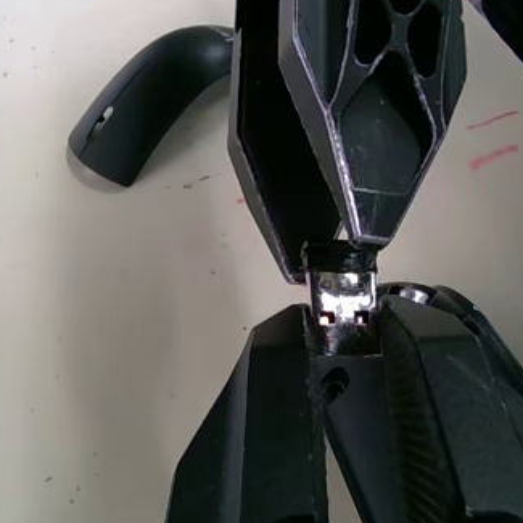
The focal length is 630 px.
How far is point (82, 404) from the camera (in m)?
0.223
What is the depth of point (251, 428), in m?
0.069
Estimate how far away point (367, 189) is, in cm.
9.6
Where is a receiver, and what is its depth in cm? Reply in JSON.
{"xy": [338, 304], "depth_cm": 10.1}
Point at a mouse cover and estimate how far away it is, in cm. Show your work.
Location: (150, 98)
Edge pixels: (87, 168), (216, 26)
Size in pixels = sqrt((216 - 87)^2 + (168 - 26)^2) = 192 px
Actual size: about 9.8 cm
Distance = focal length * actual size / size in pixels = 630 * 9.8 / 192 = 32.2 cm
